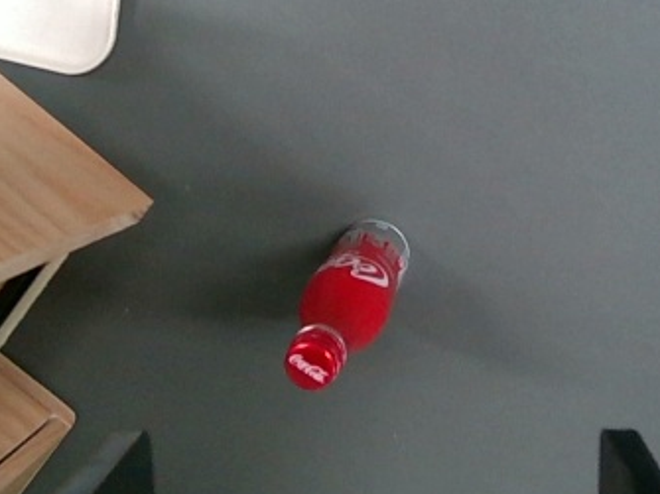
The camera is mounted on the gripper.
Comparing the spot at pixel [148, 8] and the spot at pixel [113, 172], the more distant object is the spot at pixel [148, 8].
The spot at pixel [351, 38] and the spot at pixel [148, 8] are 5.8 inches apart.
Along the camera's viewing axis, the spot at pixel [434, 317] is 22.5 inches out.
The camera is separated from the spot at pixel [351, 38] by 20.6 inches.
